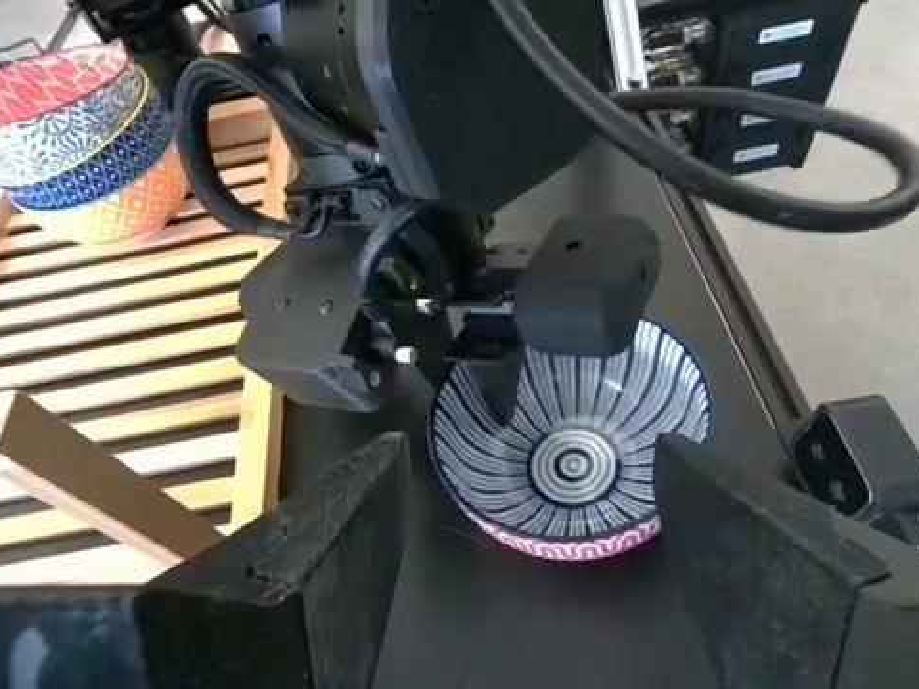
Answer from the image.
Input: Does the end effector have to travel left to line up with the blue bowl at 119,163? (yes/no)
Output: yes
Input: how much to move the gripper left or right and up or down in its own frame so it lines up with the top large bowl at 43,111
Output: 25.7 cm to the left, then 6.4 cm up
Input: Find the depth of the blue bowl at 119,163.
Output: 38.8 cm
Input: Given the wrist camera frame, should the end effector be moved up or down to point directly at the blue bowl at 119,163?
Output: up
